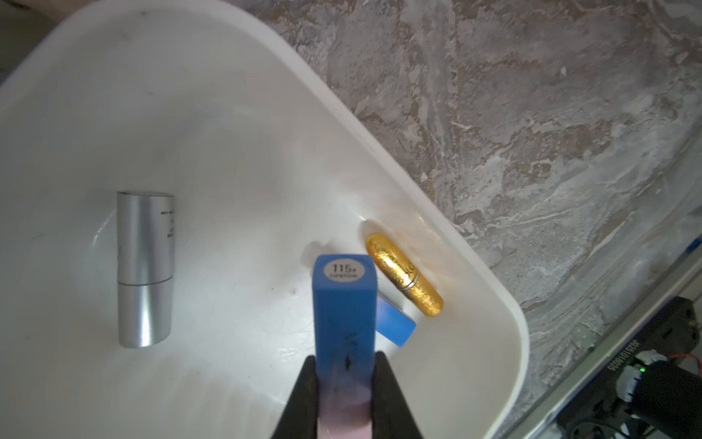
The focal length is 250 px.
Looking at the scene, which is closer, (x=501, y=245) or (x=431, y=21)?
(x=431, y=21)

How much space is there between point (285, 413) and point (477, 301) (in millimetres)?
131

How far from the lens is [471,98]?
0.18m

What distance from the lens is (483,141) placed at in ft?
0.61

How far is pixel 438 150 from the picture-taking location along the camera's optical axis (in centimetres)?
17.6

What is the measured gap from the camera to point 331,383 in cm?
7.6

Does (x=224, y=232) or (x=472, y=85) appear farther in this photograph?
(x=472, y=85)

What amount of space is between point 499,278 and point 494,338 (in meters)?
0.07

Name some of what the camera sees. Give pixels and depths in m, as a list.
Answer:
- silver tube (143, 270): 0.134 m
- pink-and-blue lipstick (343, 312): 0.069 m

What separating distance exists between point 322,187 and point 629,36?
287mm

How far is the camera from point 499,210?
200 mm

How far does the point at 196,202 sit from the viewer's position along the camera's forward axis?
0.454 ft

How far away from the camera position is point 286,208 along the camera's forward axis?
0.15 meters

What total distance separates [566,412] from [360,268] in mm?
339

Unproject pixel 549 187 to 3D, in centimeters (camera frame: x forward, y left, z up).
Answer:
(21.0, -17.5, 3.0)

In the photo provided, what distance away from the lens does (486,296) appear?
135mm

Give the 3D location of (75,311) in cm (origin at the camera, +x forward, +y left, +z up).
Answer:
(13.1, 14.4, -4.3)

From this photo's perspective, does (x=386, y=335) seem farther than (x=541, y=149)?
No
